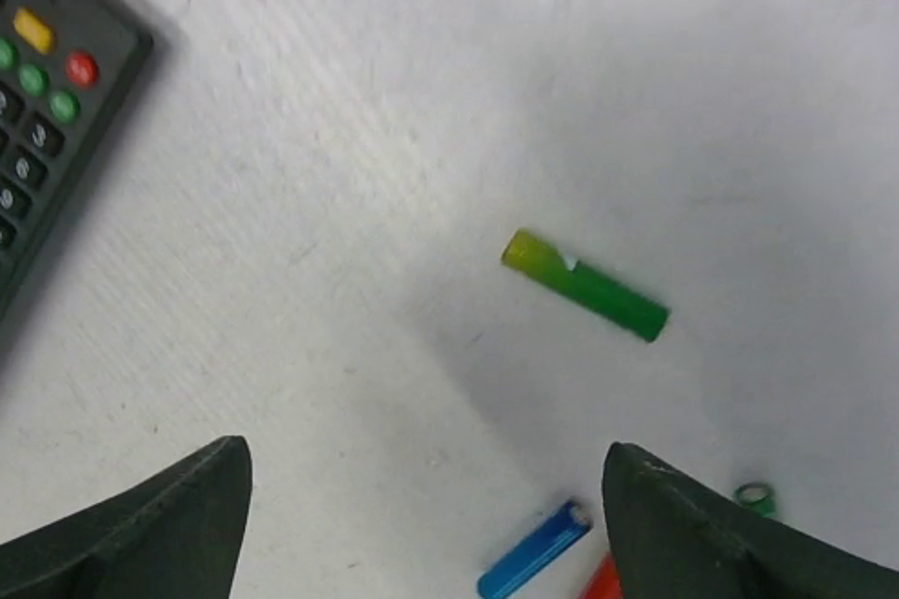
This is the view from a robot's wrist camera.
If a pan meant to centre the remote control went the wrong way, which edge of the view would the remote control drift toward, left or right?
Left

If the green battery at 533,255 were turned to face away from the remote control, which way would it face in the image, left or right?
Right

